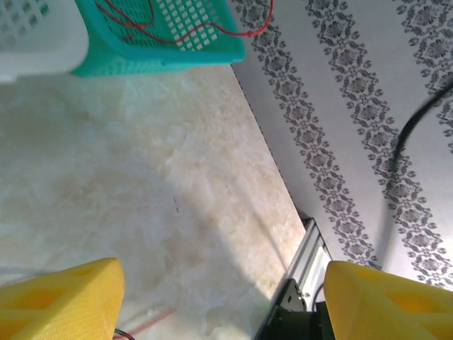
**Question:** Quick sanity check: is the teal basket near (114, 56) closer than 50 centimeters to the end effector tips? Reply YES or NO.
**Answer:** YES

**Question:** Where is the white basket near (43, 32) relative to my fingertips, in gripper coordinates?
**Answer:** left by 13.0 centimeters, up by 7.6 centimeters, forward by 15.2 centimeters

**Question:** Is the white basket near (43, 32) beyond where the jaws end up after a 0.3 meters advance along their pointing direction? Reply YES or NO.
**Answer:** NO

